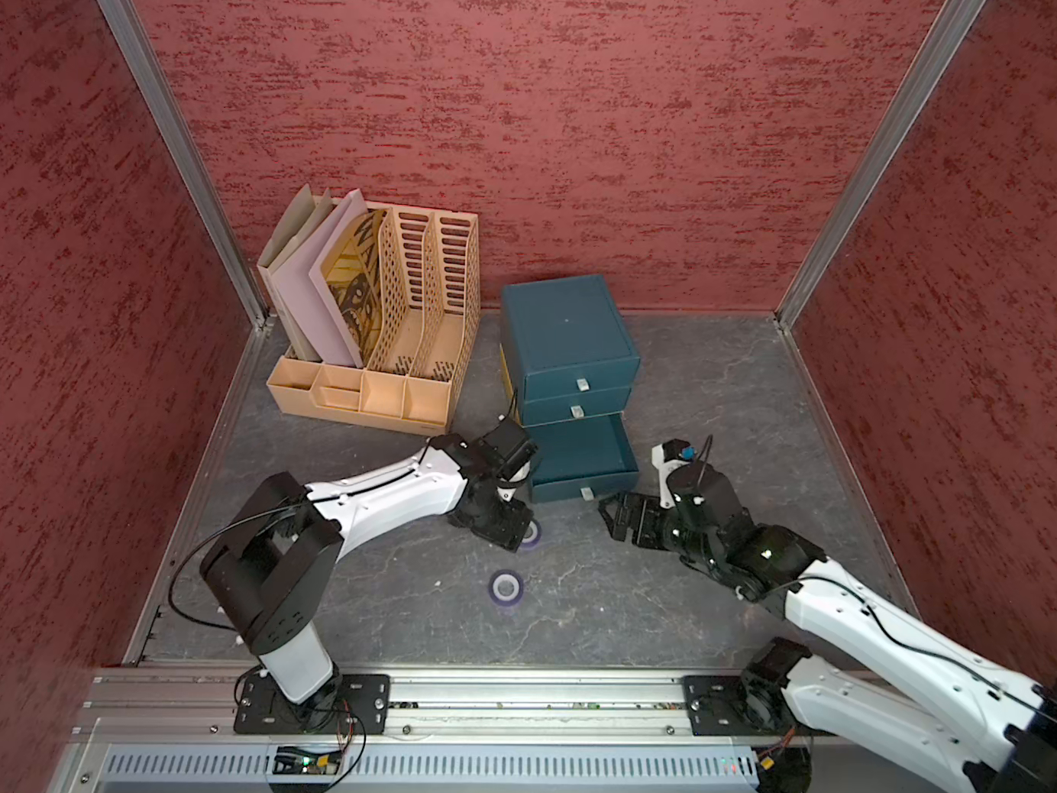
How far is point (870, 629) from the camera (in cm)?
49.6
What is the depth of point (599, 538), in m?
0.914
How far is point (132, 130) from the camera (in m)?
0.847
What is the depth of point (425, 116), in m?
0.927
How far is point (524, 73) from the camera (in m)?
0.868
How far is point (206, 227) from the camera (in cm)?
105.9
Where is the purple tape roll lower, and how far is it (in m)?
(505, 587), 0.857 m
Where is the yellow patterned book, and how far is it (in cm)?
(353, 273), 98.7 cm
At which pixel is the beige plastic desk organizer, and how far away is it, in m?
(433, 273), 1.120 m
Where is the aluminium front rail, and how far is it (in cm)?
(445, 728), 74.8 cm
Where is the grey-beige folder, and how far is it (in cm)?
(308, 209), 96.8 cm
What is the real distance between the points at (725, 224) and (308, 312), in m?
0.813
